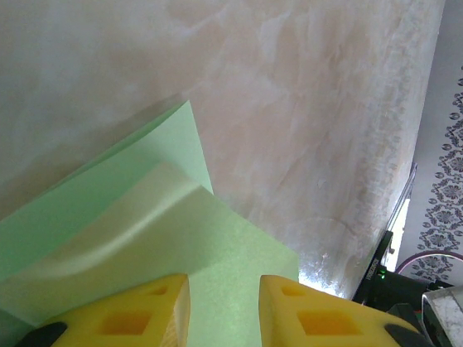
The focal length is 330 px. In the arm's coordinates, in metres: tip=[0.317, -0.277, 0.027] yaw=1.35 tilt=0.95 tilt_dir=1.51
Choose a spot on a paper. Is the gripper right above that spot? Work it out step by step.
Paper: at (168, 227)
Spot straight below the gripper: (199, 279)
Offset right in the picture ≈ -0.010 m
Offset up in the picture ≈ 0.021 m
Picture right, in the arm's axes = (cos(yaw), sin(yaw)) = (cos(1.35), sin(1.35)) = (0.219, 0.976)
Picture up, in the arm's axes = (-sin(yaw), cos(yaw)) = (-0.976, 0.219)
Move = offset right × picture right + offset up × picture up = -0.010 × (0.219, 0.976) + 0.021 × (-0.976, 0.219) = (-0.023, -0.005) m
Target = tip + move = (0.317, -0.277) + (-0.023, -0.005) = (0.294, -0.282) m
Distance to move = √((-0.023)² + (-0.005)²) = 0.024 m
Lined up (within 0.02 m)? 0.024 ≥ 0.02, so no
